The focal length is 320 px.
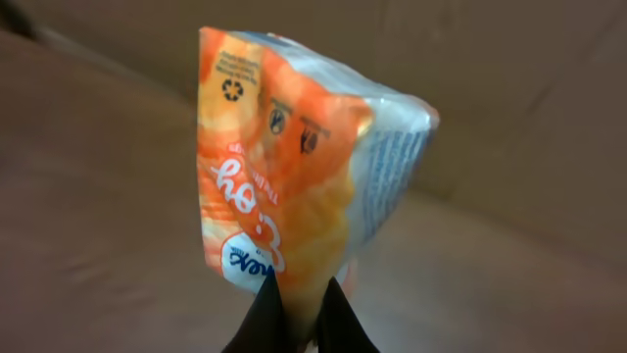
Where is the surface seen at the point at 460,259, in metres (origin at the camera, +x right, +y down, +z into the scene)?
(0.181, 0.102, 0.381)

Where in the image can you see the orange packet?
[293,186]

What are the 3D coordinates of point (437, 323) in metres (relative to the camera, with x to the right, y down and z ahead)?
(0.138, 0.161, 0.342)

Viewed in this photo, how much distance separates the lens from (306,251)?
0.075 meters

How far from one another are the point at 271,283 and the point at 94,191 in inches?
15.90

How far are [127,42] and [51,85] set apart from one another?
0.451 ft

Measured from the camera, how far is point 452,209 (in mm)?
414

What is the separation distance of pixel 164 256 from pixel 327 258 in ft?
1.113

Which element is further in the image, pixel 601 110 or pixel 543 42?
pixel 601 110

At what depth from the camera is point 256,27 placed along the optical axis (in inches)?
12.75

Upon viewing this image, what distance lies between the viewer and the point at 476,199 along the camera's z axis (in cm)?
38.8

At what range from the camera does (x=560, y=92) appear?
244 mm

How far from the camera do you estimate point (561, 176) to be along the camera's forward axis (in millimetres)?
307

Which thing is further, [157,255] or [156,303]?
[157,255]

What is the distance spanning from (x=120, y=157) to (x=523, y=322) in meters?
0.529

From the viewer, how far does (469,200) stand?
39.5 centimetres

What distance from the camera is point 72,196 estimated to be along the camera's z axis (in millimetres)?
387

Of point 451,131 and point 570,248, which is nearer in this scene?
point 451,131
